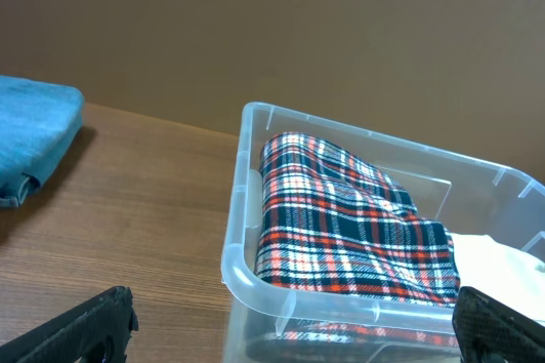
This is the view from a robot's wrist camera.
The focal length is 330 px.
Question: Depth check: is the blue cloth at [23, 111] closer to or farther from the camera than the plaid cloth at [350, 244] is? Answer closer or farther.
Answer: farther

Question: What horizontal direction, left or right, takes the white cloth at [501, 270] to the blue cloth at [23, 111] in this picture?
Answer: left

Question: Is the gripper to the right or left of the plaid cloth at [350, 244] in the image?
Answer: left

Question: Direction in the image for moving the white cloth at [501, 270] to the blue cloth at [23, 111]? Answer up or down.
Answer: up

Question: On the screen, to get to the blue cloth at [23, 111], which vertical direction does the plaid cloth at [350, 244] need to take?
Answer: up

